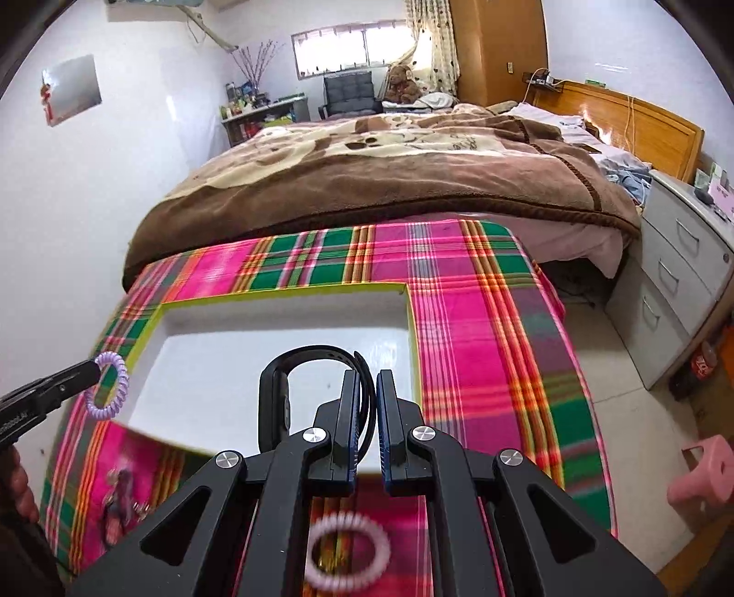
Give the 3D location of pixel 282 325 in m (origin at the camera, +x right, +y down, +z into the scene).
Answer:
(-0.079, 0.017, 0.262)

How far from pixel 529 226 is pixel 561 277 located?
0.52 meters

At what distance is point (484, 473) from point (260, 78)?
10.594 ft

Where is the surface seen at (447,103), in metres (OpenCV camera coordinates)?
(0.723, -1.805, 1.930)

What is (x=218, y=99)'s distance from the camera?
1.83 metres

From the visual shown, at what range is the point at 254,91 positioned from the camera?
80.38 inches

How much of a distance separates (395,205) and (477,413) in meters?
0.54

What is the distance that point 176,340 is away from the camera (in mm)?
270

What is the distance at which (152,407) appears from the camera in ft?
0.68

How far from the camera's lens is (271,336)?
0.838ft

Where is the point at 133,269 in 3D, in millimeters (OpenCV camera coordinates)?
(-769, -129, 699)

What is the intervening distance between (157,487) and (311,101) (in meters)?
3.05

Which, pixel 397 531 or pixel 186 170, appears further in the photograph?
pixel 186 170

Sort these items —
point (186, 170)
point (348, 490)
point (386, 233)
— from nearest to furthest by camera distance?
1. point (348, 490)
2. point (386, 233)
3. point (186, 170)

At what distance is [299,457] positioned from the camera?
0.07 metres

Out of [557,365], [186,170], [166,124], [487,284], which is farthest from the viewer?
[186,170]

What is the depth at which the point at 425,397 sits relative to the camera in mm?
197

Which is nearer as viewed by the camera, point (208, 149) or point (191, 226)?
point (191, 226)

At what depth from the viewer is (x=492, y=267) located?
11.31 inches

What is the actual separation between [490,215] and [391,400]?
0.63 metres

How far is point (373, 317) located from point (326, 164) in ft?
2.24

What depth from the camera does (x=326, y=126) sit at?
132.3 centimetres

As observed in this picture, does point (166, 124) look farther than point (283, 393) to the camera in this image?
Yes
